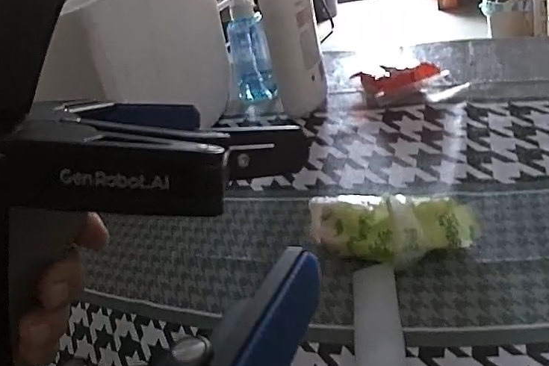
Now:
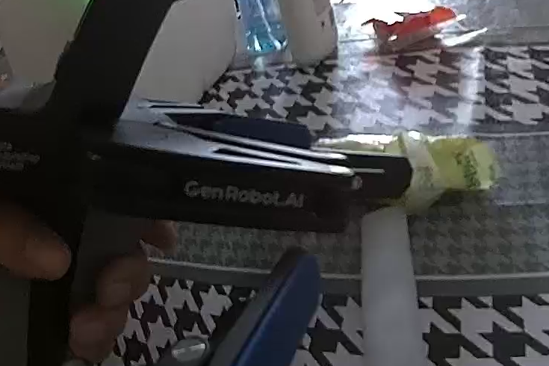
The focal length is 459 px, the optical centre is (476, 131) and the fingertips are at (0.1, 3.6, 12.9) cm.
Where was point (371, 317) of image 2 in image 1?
[364, 364]
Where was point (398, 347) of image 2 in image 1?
out of view
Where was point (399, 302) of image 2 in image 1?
[389, 351]
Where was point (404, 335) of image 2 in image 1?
out of view
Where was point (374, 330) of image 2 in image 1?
out of view
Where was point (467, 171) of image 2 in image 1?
[449, 231]
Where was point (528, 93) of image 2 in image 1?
[507, 151]
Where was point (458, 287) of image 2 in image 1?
[442, 338]
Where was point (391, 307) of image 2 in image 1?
[381, 355]
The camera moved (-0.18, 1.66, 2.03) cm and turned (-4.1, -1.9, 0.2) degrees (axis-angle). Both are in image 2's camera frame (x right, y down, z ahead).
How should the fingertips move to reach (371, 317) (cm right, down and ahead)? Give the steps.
In image 1: (364, 364)
Lens distortion: too large to triangulate
Depth by eye ≈ 16.3 cm
Right of the camera ≈ -4.0 cm
Down from the camera ≈ 7.2 cm
From the fingertips = (right, down, depth) - fingertips = (-4.0, 7.2, 16.3) - (0.1, 3.6, 12.9) = (-4.1, 3.6, 3.4) cm
Would closing now pinch that exact spot? no
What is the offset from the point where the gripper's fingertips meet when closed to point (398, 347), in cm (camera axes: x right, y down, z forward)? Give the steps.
In image 1: out of view, so can't triangulate
Depth by eye ≈ 15.0 cm
Right of the camera ≈ -2.8 cm
Down from the camera ≈ 7.8 cm
From the fingertips = (right, down, depth) - fingertips = (-2.8, 7.8, 15.0) - (0.1, 3.6, 12.9) = (-2.9, 4.2, 2.1) cm
Would closing now pinch that exact spot? no
